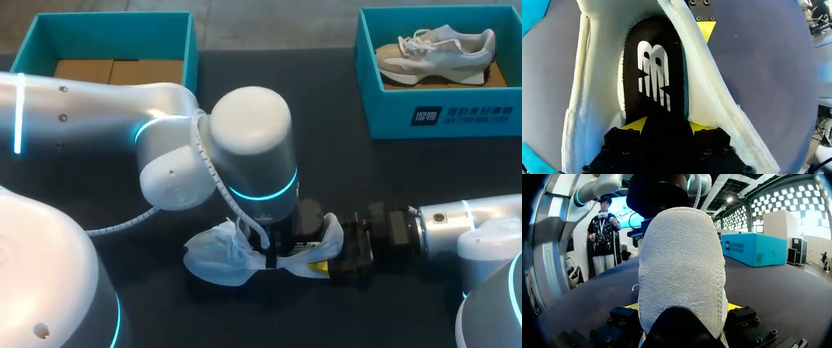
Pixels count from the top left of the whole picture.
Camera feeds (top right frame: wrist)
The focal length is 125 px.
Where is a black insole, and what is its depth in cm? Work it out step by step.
Location: (654, 67)
Edge pixels: (650, 17), (655, 115)
Size in the image = √((655 − 650)² + (115 − 17)²) = 98 px
Physical size ≈ 8.7 cm
Distance = focal length × physical size / size in the image = 125 × 8.7 / 98 = 11.1 cm
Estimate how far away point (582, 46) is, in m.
0.061
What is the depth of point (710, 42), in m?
0.140
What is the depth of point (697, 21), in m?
0.086
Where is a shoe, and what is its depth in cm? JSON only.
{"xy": [597, 73], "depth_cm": 7.6}
